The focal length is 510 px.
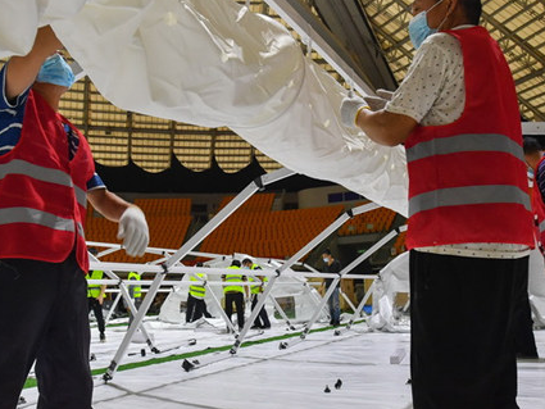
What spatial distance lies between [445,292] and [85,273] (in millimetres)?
1211

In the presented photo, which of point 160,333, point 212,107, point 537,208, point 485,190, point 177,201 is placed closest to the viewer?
point 485,190

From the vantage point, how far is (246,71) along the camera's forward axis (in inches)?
76.3

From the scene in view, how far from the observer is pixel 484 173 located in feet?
4.81

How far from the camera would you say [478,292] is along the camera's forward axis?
1.40 metres

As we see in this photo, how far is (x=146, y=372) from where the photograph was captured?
472 centimetres

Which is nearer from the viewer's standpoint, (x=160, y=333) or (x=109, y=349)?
(x=109, y=349)

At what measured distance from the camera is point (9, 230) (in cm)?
152

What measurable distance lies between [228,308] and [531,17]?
13552 millimetres

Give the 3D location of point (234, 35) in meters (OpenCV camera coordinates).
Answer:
(-0.14, -0.62, 1.90)

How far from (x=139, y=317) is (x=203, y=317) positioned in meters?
7.31

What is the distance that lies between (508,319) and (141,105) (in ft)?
4.21

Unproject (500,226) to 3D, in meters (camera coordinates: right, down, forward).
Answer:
(0.63, 0.06, 1.42)

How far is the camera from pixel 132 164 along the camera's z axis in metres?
26.6

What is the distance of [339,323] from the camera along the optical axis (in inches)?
425

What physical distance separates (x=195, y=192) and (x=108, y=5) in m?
26.8

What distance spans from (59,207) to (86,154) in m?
0.30

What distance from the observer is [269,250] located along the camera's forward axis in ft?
74.5

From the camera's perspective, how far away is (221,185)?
27563 mm

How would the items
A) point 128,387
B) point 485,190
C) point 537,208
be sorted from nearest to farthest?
point 485,190 → point 537,208 → point 128,387

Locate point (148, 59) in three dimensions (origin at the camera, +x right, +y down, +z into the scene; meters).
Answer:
(-0.38, -0.44, 1.57)

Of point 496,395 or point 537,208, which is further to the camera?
point 537,208

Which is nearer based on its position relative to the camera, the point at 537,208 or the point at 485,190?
the point at 485,190
